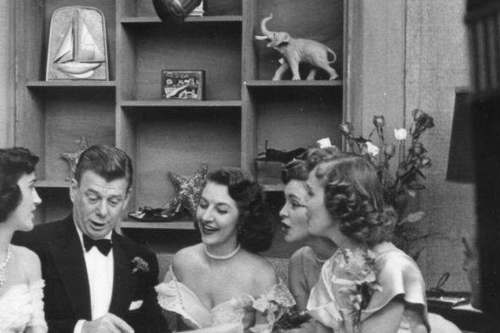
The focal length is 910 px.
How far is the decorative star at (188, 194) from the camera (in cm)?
201.6
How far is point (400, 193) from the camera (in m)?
1.87
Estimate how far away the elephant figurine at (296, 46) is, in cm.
193.9
